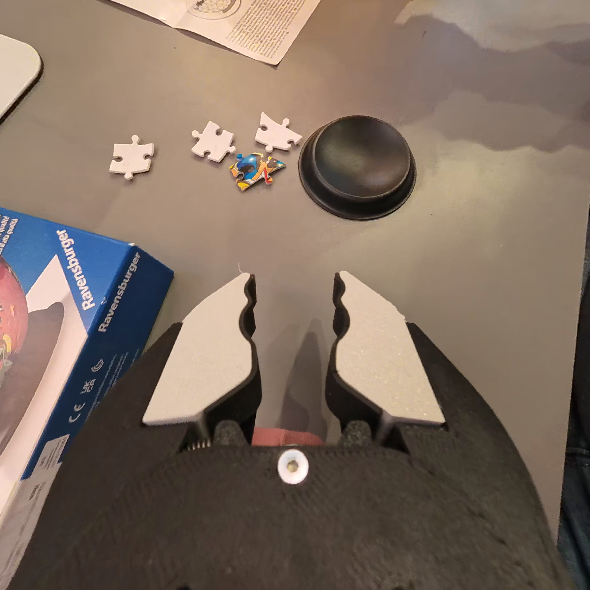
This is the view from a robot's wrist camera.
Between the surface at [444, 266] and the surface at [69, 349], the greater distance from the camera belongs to the surface at [444, 266].
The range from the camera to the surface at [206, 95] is 20.9 centimeters.
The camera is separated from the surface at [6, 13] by 22.6 centimeters.
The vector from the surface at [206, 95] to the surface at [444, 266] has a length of 23.6 centimeters.
